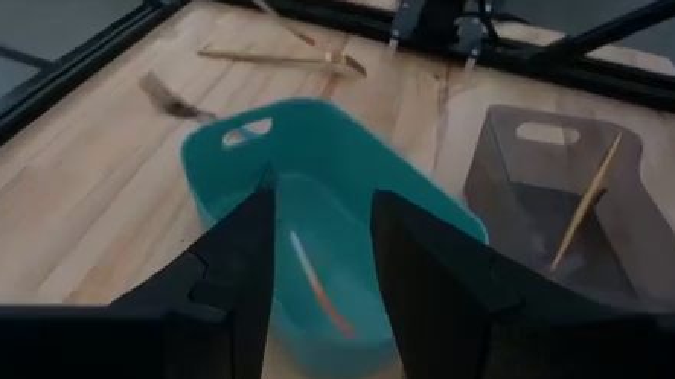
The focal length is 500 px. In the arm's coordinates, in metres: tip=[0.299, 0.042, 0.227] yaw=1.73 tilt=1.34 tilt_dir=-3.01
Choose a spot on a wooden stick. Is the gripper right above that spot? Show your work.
Wooden stick: at (584, 204)
Where the gripper would land: below the picture
Error right in the picture: about 0.255 m
Error up in the picture: about 0.221 m
Picture right, in the arm's axes = (cos(yaw), sin(yaw)) = (cos(1.73), sin(1.73)) = (-0.159, 0.987)
Picture up, in the arm's axes = (-sin(yaw), cos(yaw)) = (-0.987, -0.159)
Move = error right * picture right + error up * picture up = 0.255 * (-0.159, 0.987) + 0.221 * (-0.987, -0.159) = (-0.259, 0.217) m
Target = tip + move = (0.299, 0.042) + (-0.259, 0.217) = (0.040, 0.259) m
Length of the move = sqrt((-0.259)^2 + 0.217^2) = 0.338 m
Lined up (within 0.02 m)? 0.338 >= 0.02, so no
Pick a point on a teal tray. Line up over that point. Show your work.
Teal tray: at (331, 162)
Where the gripper would land: below the picture
Error right in the picture: about 0.052 m
Error up in the picture: about 0.272 m
Picture right, in the arm's axes = (cos(yaw), sin(yaw)) = (cos(1.73), sin(1.73)) = (-0.159, 0.987)
Picture up, in the arm's axes = (-sin(yaw), cos(yaw)) = (-0.987, -0.159)
Move = error right * picture right + error up * picture up = 0.052 * (-0.159, 0.987) + 0.272 * (-0.987, -0.159) = (-0.277, 0.008) m
Target = tip + move = (0.299, 0.042) + (-0.277, 0.008) = (0.022, 0.050) m
Length of the move = sqrt((-0.277)^2 + 0.008^2) = 0.277 m
Lined up to begin with (within 0.02 m)? 0.277 >= 0.02, so no
